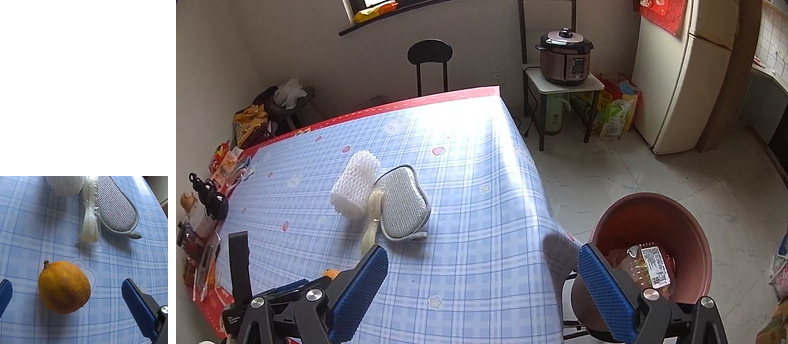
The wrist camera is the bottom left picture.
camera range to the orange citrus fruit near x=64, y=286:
0.116 metres
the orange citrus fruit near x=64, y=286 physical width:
0.049 metres
